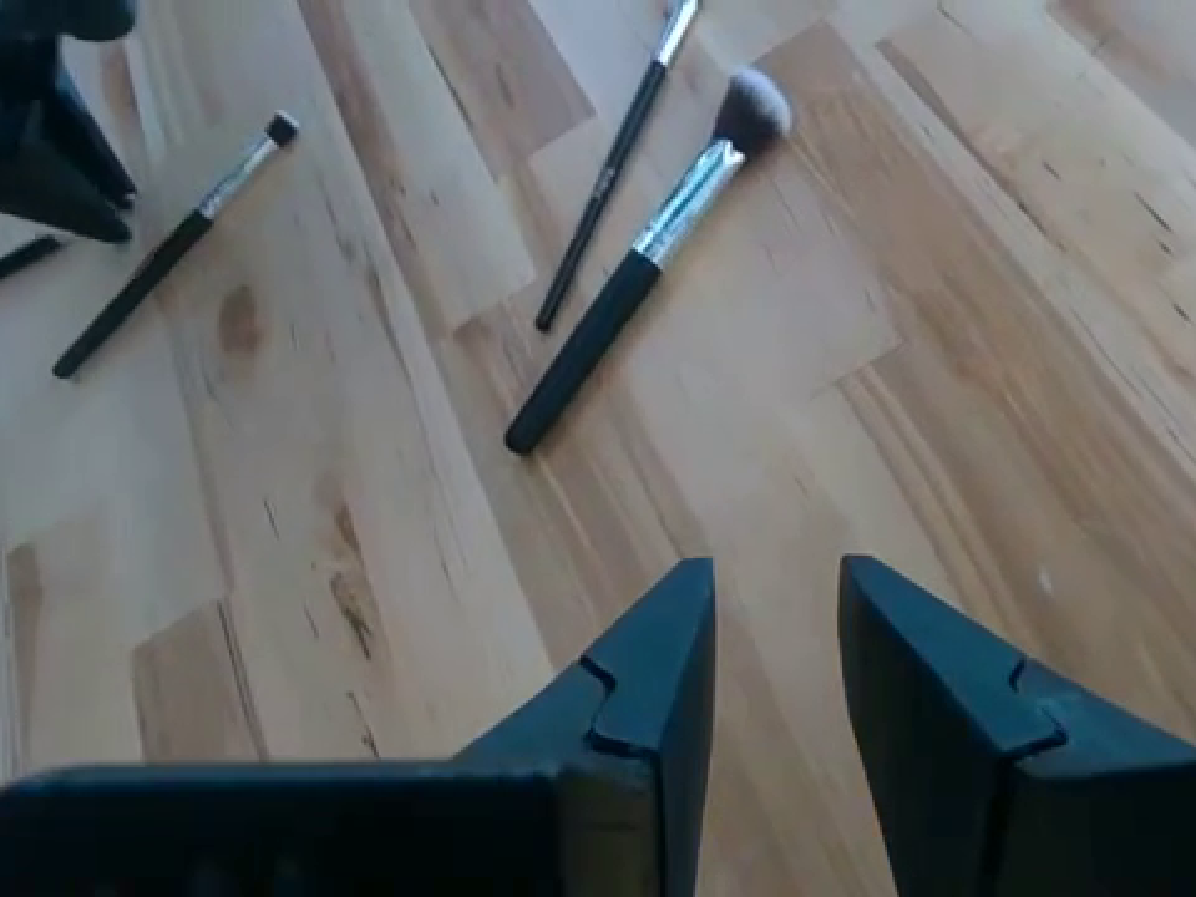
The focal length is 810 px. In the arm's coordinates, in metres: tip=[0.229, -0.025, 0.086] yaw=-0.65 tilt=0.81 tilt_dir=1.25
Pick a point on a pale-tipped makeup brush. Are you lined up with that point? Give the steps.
Pale-tipped makeup brush: at (756, 113)
Where the gripper would land, going straight down: (880, 675)
Offset right in the image: about -0.024 m
Offset up in the image: about 0.169 m
Image right, in the arm's axes = (cos(yaw), sin(yaw)) = (cos(-0.65), sin(-0.65)) = (0.796, -0.605)
Image up, in the arm's axes = (-sin(yaw), cos(yaw)) = (0.605, 0.796)
Move = offset right * image right + offset up * image up = -0.024 * (0.796, -0.605) + 0.169 * (0.605, 0.796) = (0.083, 0.149) m
Goal = tip + move = (0.229, -0.025) + (0.083, 0.149) = (0.312, 0.124) m
Distance to move = sqrt(0.083^2 + 0.149^2) = 0.171 m
Lined up (within 0.02 m)? 0.171 >= 0.02, so no
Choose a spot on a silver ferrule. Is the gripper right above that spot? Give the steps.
Silver ferrule: at (718, 165)
Where the gripper would land, going straight down: (880, 675)
Offset right in the image: about -0.037 m
Offset up in the image: about 0.153 m
Image right, in the arm's axes = (cos(yaw), sin(yaw)) = (cos(-0.65), sin(-0.65)) = (0.796, -0.605)
Image up, in the arm's axes = (-sin(yaw), cos(yaw)) = (0.605, 0.796)
Move = offset right * image right + offset up * image up = -0.037 * (0.796, -0.605) + 0.153 * (0.605, 0.796) = (0.063, 0.144) m
Goal = tip + move = (0.229, -0.025) + (0.063, 0.144) = (0.292, 0.119) m
Distance to move = sqrt(0.063^2 + 0.144^2) = 0.157 m
Lined up (within 0.02 m)? 0.157 >= 0.02, so no
